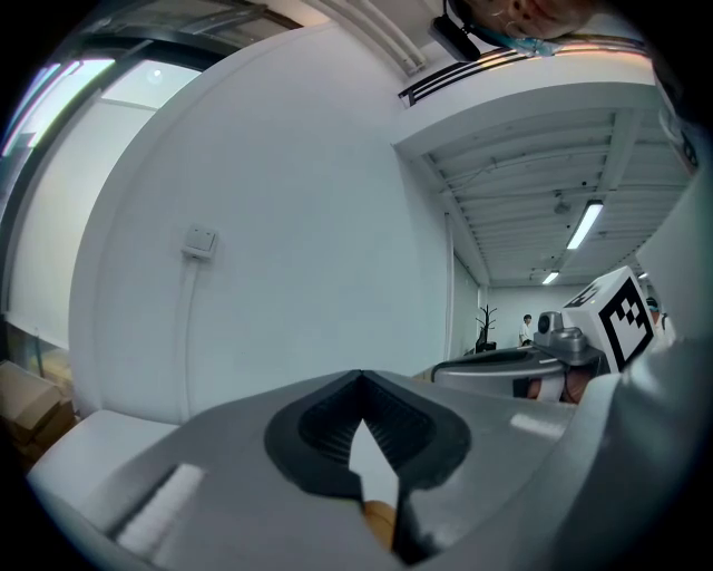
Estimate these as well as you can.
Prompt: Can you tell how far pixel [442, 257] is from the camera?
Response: Its depth is about 62.5 inches.

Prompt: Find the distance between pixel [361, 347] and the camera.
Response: 29.1 inches from the camera.

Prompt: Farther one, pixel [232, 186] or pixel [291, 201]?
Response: Pixel [291, 201] is further away.

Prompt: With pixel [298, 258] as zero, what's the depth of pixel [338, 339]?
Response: It's 3.9 inches deeper.

